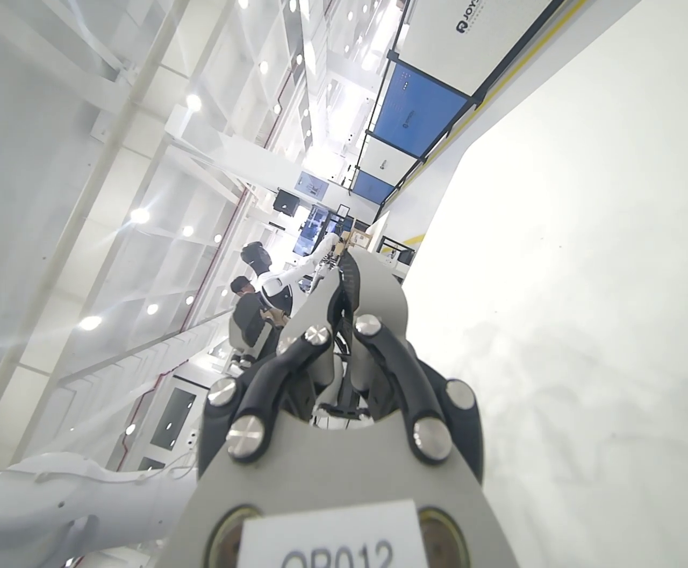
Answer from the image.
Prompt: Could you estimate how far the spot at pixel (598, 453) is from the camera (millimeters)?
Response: 150 millimeters

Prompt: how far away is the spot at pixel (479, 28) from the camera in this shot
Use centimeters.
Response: 205.6 centimeters

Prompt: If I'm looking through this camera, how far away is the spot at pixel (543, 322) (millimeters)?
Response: 224 millimeters

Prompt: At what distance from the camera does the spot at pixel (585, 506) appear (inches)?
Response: 5.7 inches

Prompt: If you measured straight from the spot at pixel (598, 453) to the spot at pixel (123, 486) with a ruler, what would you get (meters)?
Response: 0.611 meters

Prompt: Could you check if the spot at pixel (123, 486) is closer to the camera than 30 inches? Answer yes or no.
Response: yes

